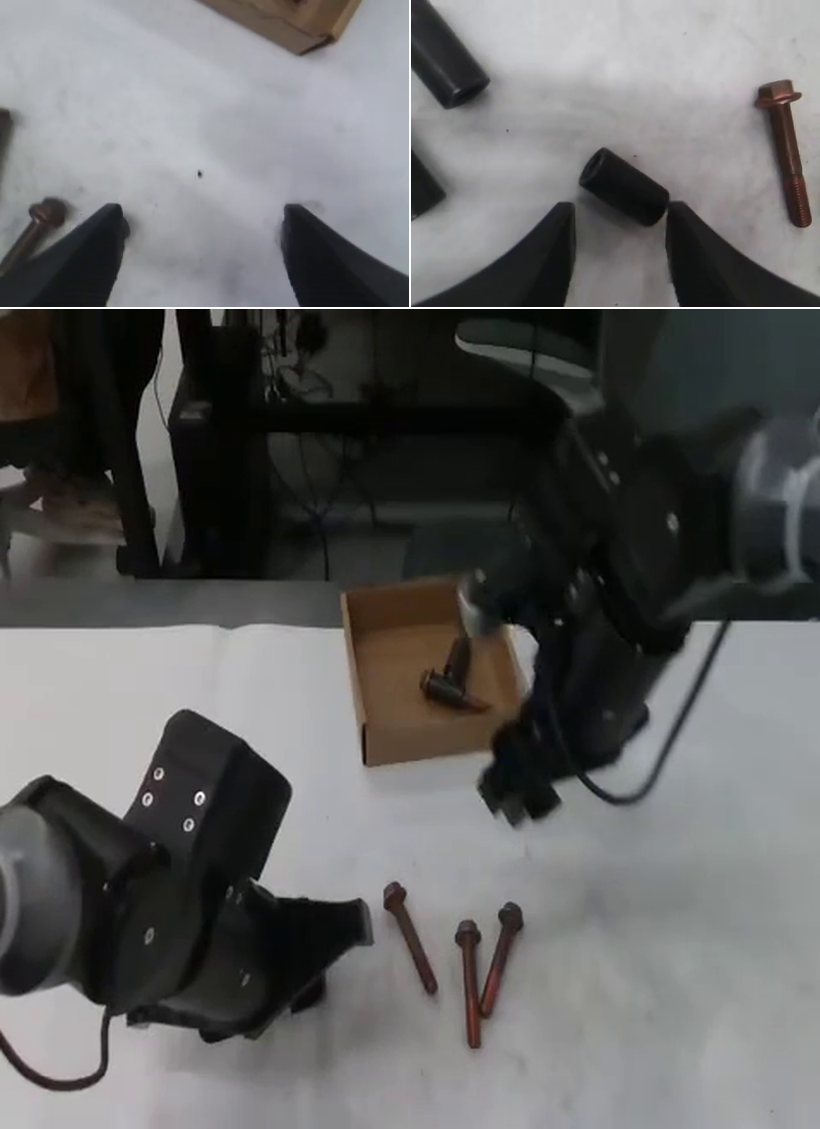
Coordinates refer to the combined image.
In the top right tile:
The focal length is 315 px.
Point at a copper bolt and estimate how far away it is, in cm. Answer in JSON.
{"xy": [786, 153], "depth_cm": 15.2}
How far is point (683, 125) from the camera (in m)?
0.147
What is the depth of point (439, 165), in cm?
11.6
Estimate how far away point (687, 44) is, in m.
0.149
